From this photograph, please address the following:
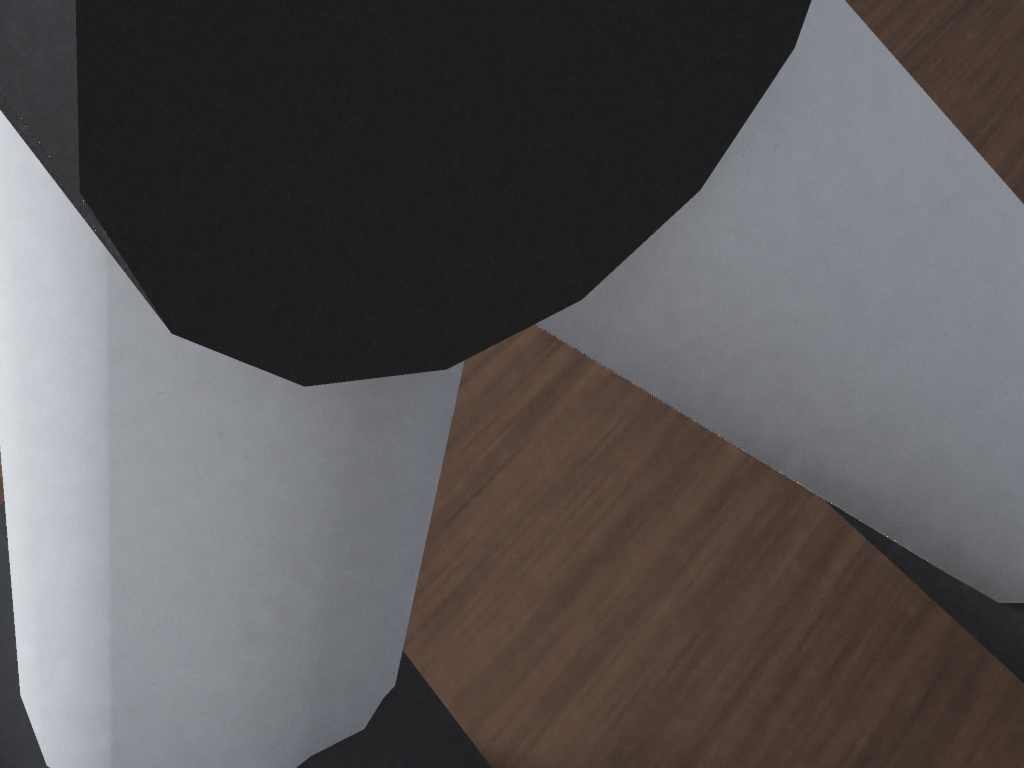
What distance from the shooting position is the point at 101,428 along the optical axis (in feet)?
0.656

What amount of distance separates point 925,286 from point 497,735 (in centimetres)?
25.2

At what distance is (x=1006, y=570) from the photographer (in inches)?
12.69

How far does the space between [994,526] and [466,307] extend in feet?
0.567

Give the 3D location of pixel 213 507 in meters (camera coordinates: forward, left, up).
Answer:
(0.207, 0.046, -0.019)

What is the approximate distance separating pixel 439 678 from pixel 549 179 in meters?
0.307

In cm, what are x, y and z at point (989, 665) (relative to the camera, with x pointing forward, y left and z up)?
(45.6, -16.2, -9.5)

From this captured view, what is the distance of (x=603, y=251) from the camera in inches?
7.35

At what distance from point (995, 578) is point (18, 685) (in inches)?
9.02

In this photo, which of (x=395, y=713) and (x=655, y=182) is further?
(x=395, y=713)

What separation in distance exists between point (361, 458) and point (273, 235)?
0.071 m

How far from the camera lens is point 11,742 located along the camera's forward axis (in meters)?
0.280

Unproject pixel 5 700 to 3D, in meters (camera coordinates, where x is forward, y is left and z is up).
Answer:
(0.283, 0.106, -0.067)

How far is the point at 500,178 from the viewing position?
16.4cm

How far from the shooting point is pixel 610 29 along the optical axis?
0.159 metres

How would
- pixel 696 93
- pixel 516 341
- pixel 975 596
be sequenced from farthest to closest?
pixel 516 341
pixel 975 596
pixel 696 93

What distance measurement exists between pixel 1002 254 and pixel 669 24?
0.114 m

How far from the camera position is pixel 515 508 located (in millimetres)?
498

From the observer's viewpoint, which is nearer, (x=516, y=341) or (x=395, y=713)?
(x=395, y=713)

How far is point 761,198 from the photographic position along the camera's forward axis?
0.668ft

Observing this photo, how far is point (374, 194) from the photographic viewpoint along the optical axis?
0.153 m

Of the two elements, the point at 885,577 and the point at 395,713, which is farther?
the point at 885,577

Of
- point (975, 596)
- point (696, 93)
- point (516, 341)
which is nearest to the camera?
point (696, 93)
